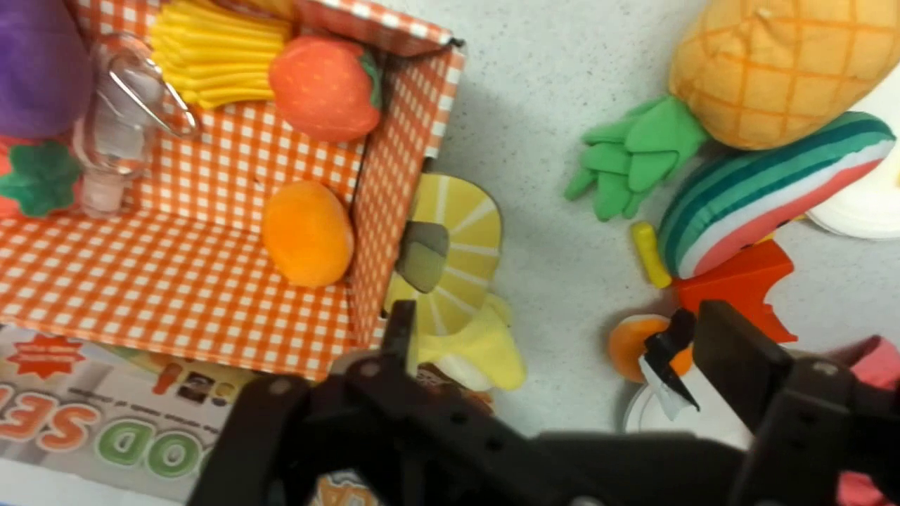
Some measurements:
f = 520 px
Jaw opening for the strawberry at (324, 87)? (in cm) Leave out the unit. 4.7
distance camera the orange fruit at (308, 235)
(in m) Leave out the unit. 0.278
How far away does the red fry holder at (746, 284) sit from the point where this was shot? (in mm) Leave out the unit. 343
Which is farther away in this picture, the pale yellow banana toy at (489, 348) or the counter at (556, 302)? counter
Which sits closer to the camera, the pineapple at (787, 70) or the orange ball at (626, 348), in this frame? pineapple
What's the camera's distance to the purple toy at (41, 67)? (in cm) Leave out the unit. 22.3
